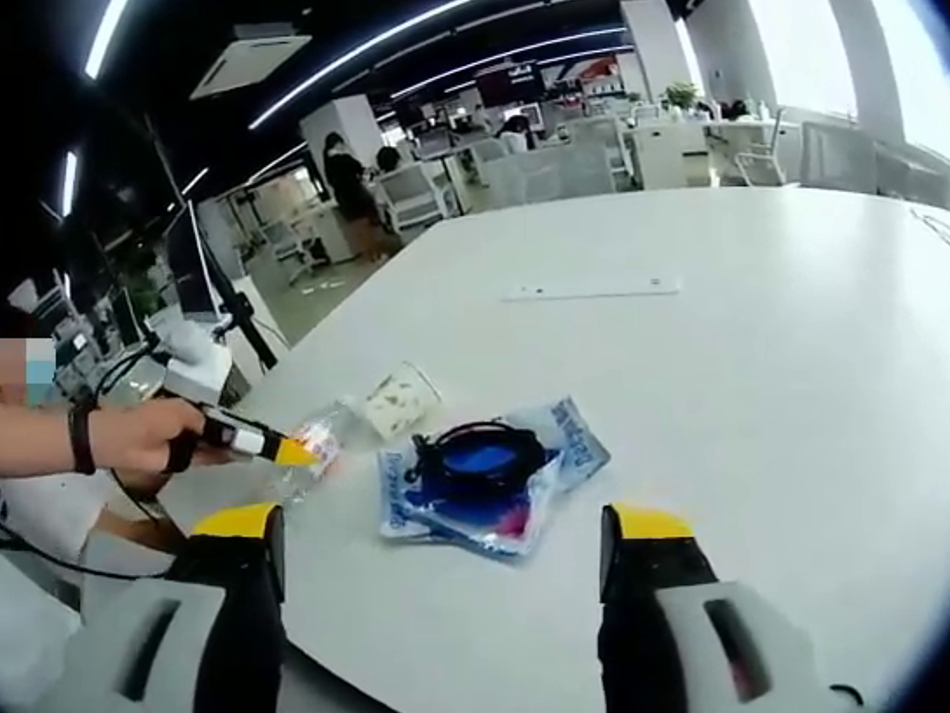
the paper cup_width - 8.3 cm.
